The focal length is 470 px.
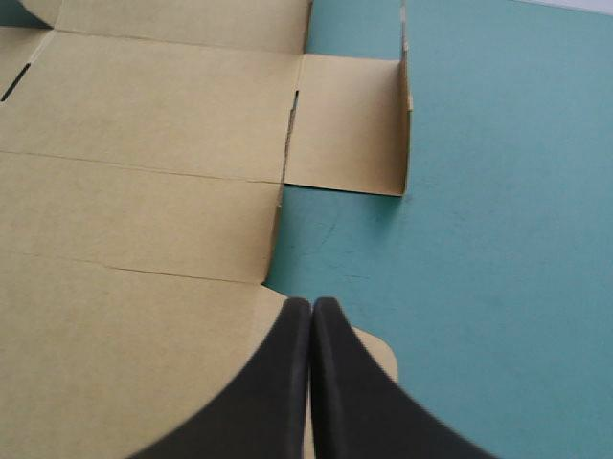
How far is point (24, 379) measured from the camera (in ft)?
1.000

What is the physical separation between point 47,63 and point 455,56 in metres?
0.425

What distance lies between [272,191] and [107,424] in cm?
20.3

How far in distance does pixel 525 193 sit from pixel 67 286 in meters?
0.368

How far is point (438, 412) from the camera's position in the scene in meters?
0.298

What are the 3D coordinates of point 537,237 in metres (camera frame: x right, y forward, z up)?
(0.184, 0.377, -0.024)

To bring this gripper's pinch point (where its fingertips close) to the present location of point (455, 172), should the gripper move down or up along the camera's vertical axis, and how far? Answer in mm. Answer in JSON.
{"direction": "up", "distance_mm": 63}

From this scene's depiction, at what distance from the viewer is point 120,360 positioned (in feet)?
1.027

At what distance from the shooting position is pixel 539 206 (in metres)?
0.396

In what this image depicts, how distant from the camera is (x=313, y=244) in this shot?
1.210ft

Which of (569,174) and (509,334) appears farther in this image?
(569,174)

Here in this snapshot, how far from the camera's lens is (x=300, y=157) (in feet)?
1.383

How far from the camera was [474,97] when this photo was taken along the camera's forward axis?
18.70 inches

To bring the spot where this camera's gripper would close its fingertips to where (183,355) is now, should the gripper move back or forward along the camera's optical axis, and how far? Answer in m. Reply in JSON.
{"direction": "forward", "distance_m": 0.193}

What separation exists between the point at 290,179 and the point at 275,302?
0.115m

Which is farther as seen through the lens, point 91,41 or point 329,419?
point 91,41

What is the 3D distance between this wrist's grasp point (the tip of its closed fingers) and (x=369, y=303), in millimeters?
226

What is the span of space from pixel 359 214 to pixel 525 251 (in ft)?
0.427

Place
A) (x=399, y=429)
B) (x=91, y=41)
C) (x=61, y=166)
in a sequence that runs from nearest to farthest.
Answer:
(x=399, y=429) → (x=61, y=166) → (x=91, y=41)

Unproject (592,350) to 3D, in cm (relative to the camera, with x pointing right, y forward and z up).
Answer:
(19.5, 32.4, -9.7)

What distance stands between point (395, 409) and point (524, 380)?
0.930 feet

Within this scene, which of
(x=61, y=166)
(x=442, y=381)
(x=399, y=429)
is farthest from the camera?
(x=61, y=166)

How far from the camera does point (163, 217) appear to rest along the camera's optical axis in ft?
1.247

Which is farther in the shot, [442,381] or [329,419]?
[442,381]

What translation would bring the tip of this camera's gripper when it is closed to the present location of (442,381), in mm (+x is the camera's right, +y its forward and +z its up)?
(87, 187, -81)

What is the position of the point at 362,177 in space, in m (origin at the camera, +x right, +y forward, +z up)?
(0.049, 0.409, 0.026)

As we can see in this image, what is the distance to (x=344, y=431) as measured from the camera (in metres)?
0.066
